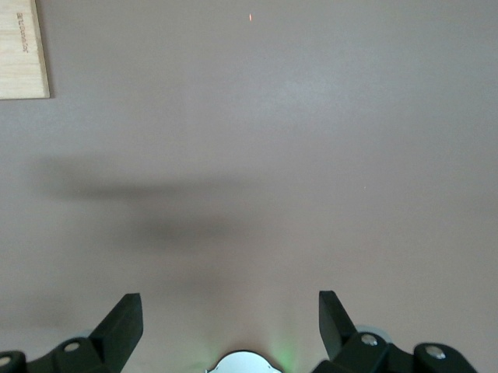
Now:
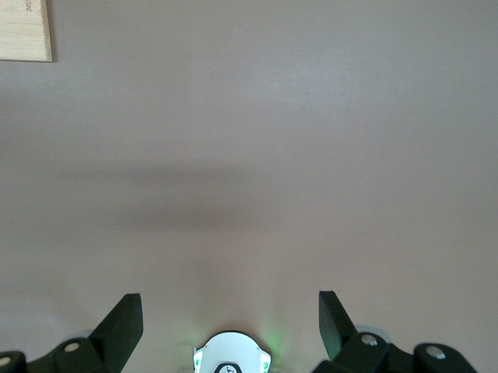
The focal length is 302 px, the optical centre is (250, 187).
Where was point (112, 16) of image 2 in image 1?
[105, 51]
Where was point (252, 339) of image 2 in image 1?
[263, 358]
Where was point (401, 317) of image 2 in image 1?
[411, 325]
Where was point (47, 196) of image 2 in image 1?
[51, 228]
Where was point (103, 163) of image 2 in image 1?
[104, 192]
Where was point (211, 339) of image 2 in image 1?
[221, 360]
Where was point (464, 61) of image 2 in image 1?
[449, 69]
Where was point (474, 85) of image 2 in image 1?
[461, 90]
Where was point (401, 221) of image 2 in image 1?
[402, 229]
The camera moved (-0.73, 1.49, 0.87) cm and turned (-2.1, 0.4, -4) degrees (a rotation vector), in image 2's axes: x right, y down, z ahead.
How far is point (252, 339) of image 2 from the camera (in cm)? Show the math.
Same point in image 1: (263, 358)
Lens distortion: small
With the camera's turn undone = (263, 358) rotated by (2.1, -0.4, 4) degrees = (249, 344)
Shift in y = 344 - 339 = 5 px, too small to triangulate
Depth ~ 73.8 cm
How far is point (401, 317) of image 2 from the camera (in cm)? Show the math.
Same point in image 1: (411, 325)
Lens distortion: small
With the camera's turn undone = (411, 325) rotated by (2.1, -0.4, 4) degrees = (396, 322)
Shift in x = 396 - 401 = -5 px, too small to triangulate
Depth ~ 70.9 cm
